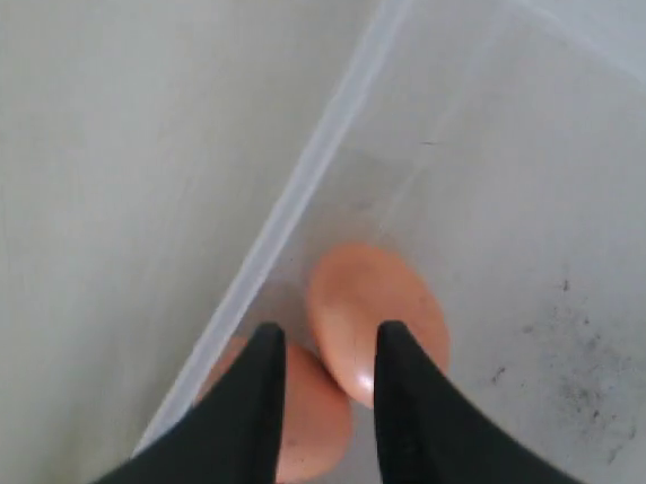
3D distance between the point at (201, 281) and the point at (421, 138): 9.4 centimeters.
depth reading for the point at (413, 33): 18.8 centimeters.
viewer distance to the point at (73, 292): 19.9 centimeters.
